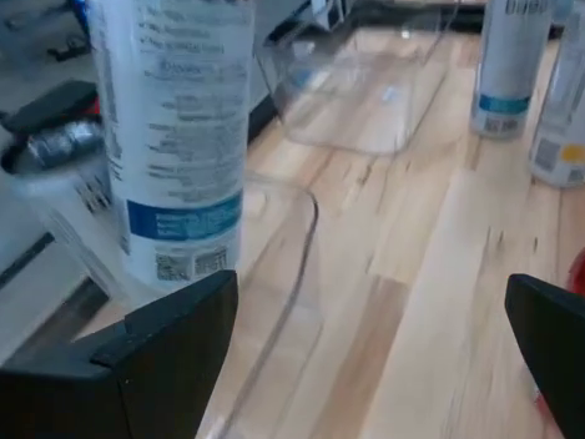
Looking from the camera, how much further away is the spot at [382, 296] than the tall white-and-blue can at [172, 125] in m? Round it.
Around 0.14 m

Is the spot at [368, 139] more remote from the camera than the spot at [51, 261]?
No

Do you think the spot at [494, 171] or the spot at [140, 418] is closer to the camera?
The spot at [140, 418]

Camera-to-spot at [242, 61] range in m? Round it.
Around 0.16 m

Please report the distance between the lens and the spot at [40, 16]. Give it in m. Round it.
Around 3.12 m

